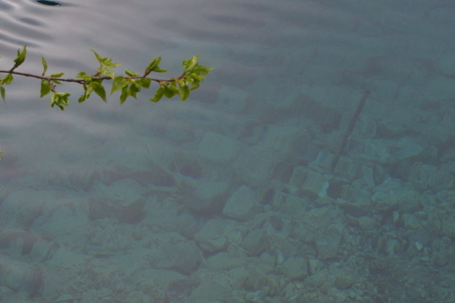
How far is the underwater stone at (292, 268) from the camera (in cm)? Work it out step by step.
Edge pixels: (280, 268), (308, 268)
Physical size ≈ 28.1 cm
Size in pixels = 308 − 280 = 28 px
Focal length ≈ 530 px
Depth = focal length × physical size ÷ size in pixels = 530 × 28.1 ÷ 28 = 531.9 cm
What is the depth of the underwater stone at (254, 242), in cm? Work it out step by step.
Edge pixels: (255, 229), (255, 255)
Physical size ≈ 27.1 cm
Size in pixels = 255 − 229 = 26 px
Depth = focal length × physical size ÷ size in pixels = 530 × 27.1 ÷ 26 = 552.4 cm
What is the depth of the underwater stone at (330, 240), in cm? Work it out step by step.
Edge pixels: (328, 226), (328, 259)
Physical size ≈ 35.3 cm
Size in pixels = 259 − 226 = 33 px
Depth = focal length × physical size ÷ size in pixels = 530 × 35.3 ÷ 33 = 566.9 cm
